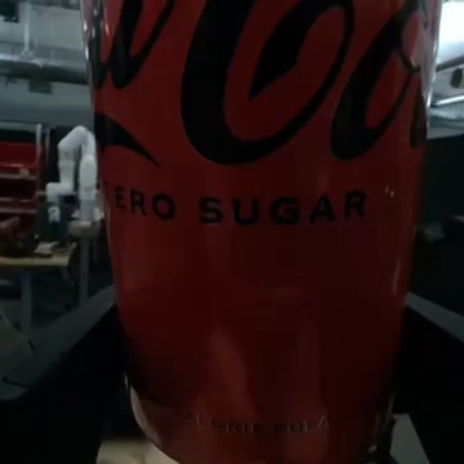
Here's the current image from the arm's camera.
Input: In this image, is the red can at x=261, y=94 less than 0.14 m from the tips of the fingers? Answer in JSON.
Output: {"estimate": true}
